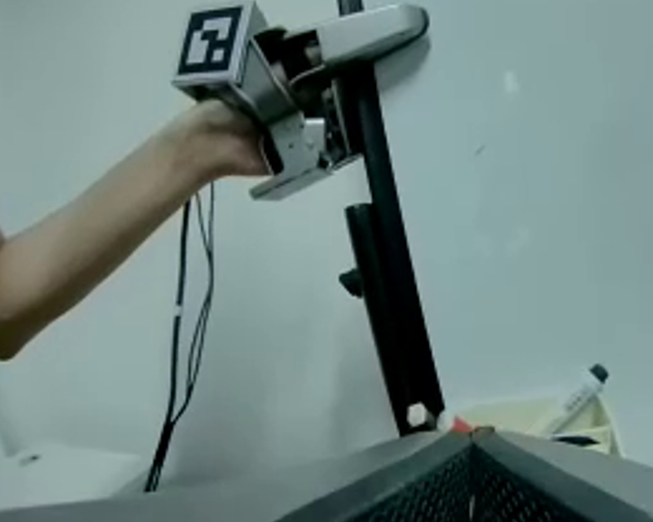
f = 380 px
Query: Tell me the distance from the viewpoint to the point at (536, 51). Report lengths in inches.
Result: About 8.4 in.
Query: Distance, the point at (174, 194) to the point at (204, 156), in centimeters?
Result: Roughly 3.9 cm.
